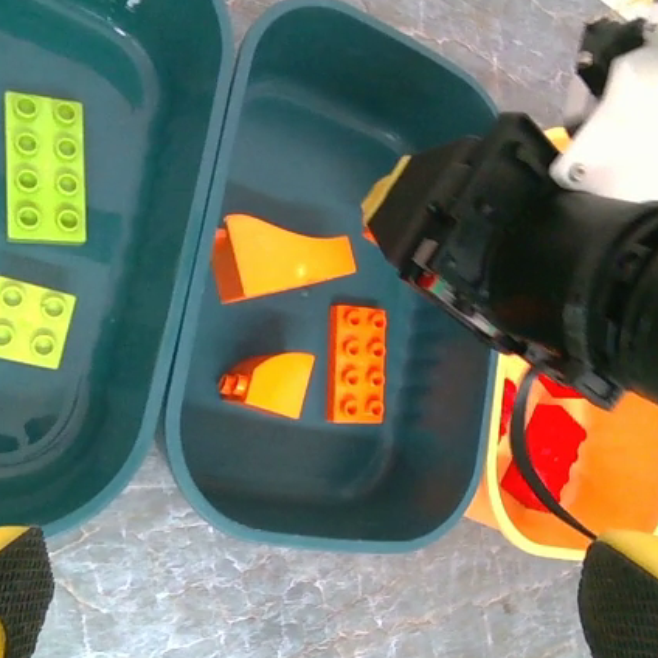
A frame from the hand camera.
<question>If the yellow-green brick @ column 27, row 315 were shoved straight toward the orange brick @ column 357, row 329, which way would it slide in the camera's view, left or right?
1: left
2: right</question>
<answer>2</answer>
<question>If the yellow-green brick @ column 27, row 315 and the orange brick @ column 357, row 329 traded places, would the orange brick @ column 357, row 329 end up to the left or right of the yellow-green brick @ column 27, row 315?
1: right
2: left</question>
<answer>2</answer>
